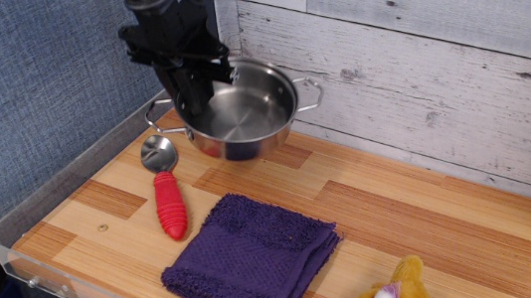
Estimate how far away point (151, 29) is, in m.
0.444
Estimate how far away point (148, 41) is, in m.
0.457
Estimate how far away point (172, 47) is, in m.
0.450
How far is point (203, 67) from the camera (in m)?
0.466
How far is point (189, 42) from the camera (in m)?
0.457
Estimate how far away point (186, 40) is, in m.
0.458
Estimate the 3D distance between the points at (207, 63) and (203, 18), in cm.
3.5
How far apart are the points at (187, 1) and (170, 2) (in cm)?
1.9
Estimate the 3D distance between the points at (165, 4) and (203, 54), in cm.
4.2
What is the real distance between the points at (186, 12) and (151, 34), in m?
0.031
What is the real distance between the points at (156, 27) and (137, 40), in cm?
3.8
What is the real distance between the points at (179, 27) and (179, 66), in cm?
3.7
